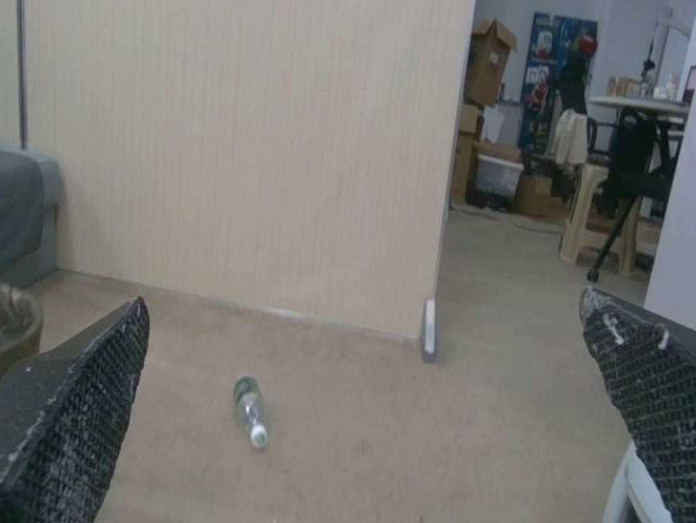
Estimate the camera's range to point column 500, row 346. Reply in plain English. That's 5.6 feet.
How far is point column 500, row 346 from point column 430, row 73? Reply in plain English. roughly 2.3 feet
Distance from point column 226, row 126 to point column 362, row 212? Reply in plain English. About 1.4 feet, straight-line.
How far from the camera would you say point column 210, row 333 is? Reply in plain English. Close to 4.4 feet.
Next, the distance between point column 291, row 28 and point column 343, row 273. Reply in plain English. Roughly 1.8 feet in a straight line.
